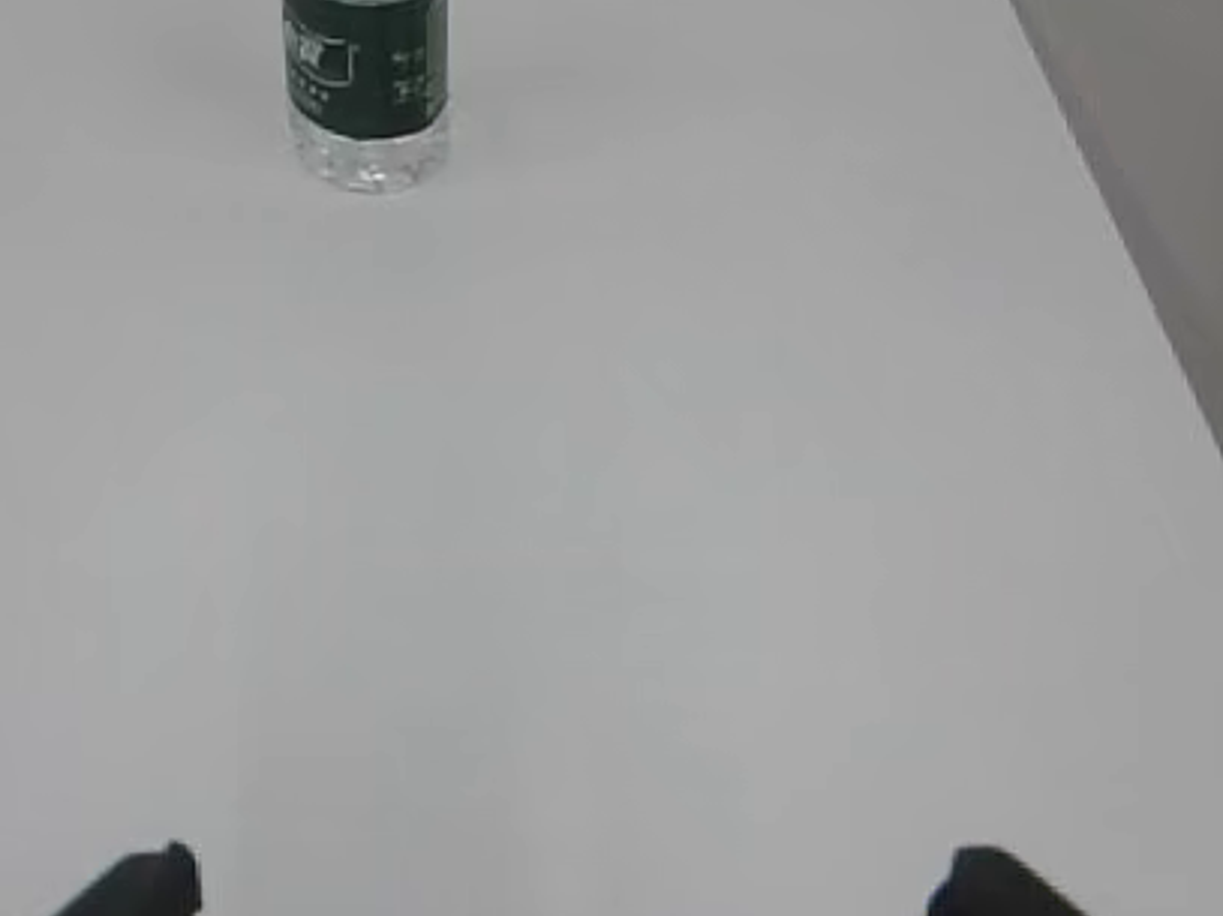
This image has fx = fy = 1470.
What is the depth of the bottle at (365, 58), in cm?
51.5
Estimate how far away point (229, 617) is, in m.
0.439
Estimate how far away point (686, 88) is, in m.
0.614
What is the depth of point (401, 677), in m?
0.432
